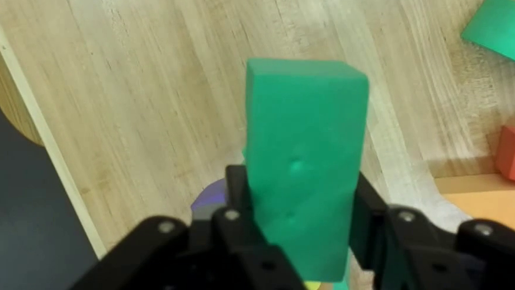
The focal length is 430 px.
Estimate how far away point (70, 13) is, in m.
0.46
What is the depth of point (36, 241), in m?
1.99
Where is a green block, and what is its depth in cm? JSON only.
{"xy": [308, 95], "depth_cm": 13.8}
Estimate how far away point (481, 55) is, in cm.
36.0
